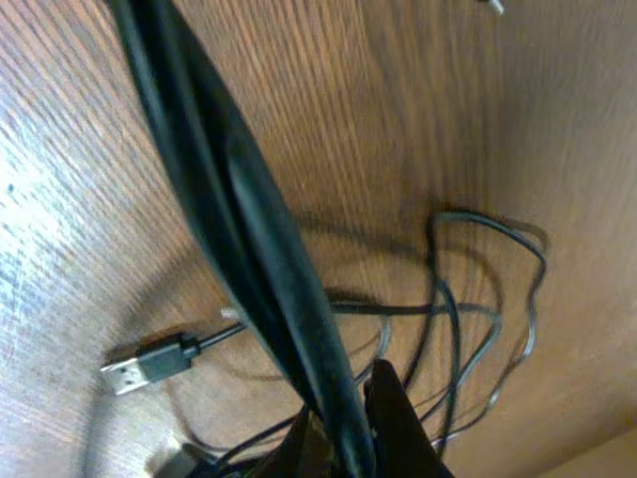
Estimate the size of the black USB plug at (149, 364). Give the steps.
Physical size: about 4.0 cm
Edges: (107, 382), (198, 344)
Size in the image = sqrt((198 - 107)^2 + (382 - 344)^2) = 99 px
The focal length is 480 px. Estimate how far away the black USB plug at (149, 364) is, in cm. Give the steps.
Depth = focal length * physical size / size in the image = 480 * 4.0 / 99 = 19.4 cm
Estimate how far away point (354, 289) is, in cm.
20.6
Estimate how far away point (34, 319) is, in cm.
15.2
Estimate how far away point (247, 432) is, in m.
0.268
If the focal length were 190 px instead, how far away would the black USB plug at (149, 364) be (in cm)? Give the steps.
Depth = focal length * physical size / size in the image = 190 * 4.0 / 99 = 7.7 cm
